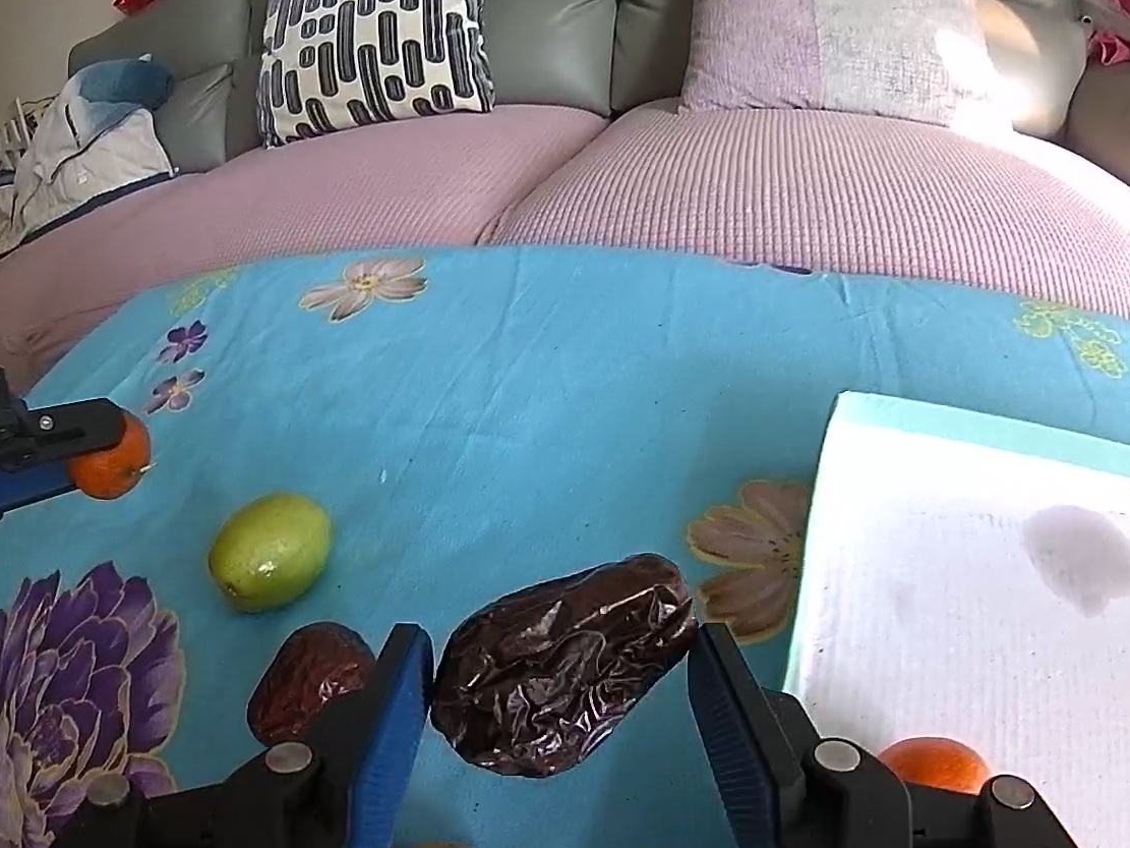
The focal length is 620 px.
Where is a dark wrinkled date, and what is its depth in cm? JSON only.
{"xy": [548, 667], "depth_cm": 10.6}
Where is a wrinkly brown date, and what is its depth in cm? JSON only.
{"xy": [322, 662], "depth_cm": 16.6}
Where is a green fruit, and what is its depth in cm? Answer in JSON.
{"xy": [265, 557], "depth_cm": 20.4}
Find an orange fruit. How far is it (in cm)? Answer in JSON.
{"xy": [939, 764], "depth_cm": 11.1}
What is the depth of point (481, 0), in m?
0.77
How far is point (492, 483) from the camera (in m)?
0.24
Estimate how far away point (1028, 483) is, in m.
0.19
